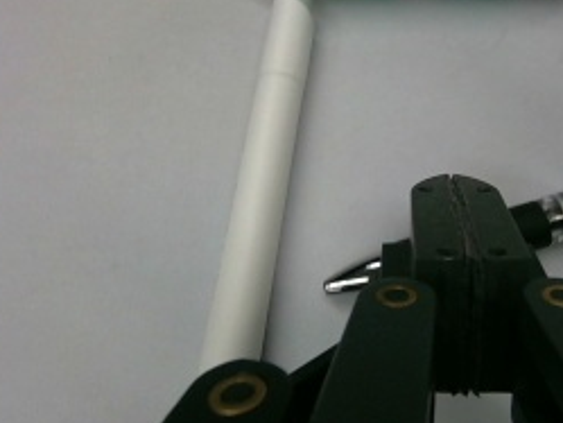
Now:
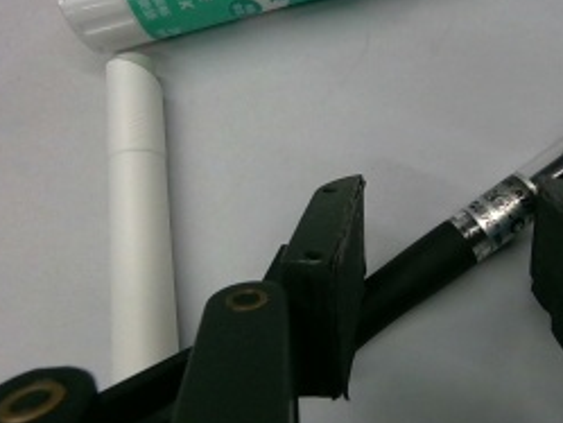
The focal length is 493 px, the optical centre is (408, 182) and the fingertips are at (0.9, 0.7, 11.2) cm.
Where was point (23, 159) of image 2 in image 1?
[185, 59]
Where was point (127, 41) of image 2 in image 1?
out of view
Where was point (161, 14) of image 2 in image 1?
out of view
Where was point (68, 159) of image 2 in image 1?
[221, 68]
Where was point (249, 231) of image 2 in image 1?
[359, 172]
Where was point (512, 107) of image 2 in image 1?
out of view
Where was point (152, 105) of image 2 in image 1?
[305, 40]
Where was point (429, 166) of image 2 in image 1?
[530, 159]
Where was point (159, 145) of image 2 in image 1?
[302, 77]
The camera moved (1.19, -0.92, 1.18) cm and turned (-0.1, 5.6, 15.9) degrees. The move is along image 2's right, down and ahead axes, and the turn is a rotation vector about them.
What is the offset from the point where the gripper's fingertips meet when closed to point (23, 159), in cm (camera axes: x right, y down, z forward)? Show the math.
In image 1: (185, 59)
Lens distortion: small
Without the rotation = (185, 59) rotated by (0.1, -5.6, -15.9) degrees = (97, 128)
Disparity in x = 97 − 23 = 74 px
Pixels from centre = 97 − 408 = -311 px
Depth = (focal length × move right − pixels from centre × move ahead) ÷ disparity = (493 × 1.19 − (-311) × 1.18) ÷ 74 = (586.67 − (-366.98)) ÷ 74 = 953.65 ÷ 74 = 12.9 cm
Right of the camera = (x − centre x) × depth ÷ focal length = (23 − 408) × 12.9 ÷ 493 = -10.1 cm
Down from the camera = (y − centre y) × depth ÷ focal length = (159 − 182) × 12.9 ÷ 493 = -0.6 cm
Offset = (right, down, depth) − fingertips = (-10.1, -0.6, 12.9) − (0.9, 0.7, 11.2) = (-11.0, -1.3, 1.7) cm
Between the fingers? no
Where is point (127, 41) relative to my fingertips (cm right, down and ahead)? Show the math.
In image 1: out of view, so can't triangulate
Depth ≈ 12.5 cm
Right of the camera = (x − centre x) × depth ÷ focal length = (127 − 408) × 12.5 ÷ 493 = -7.1 cm
Down from the camera = (y − centre y) × depth ÷ focal length = (41 − 182) × 12.5 ÷ 493 = -3.6 cm
Offset = (right, down, depth) − fingertips = (-7.1, -3.6, 12.5) − (0.9, 0.7, 11.2) = (-8.0, -4.3, 1.3) cm
Between the fingers? no
